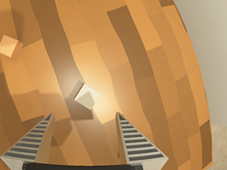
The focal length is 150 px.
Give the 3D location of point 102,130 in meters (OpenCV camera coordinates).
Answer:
(-0.020, 0.088, 0.286)

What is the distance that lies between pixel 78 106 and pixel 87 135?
5.8 cm

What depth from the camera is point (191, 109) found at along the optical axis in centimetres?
34.6

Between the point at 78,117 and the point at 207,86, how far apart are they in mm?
589

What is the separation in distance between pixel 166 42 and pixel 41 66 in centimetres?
26.7

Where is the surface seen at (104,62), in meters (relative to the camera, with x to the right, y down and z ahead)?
(-0.016, -0.043, 0.287)

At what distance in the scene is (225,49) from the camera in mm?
452

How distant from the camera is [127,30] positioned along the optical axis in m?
0.299

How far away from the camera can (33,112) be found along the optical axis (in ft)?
0.824

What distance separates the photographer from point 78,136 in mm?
274

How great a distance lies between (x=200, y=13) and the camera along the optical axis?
1.585ft

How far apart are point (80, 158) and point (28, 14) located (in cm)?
30.5

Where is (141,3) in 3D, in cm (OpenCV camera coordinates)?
(6.8, -18.2, 30.9)

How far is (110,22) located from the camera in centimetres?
29.0

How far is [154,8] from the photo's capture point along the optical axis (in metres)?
0.318

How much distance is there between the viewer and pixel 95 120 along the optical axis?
0.283 m

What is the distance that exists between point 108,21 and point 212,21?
424mm
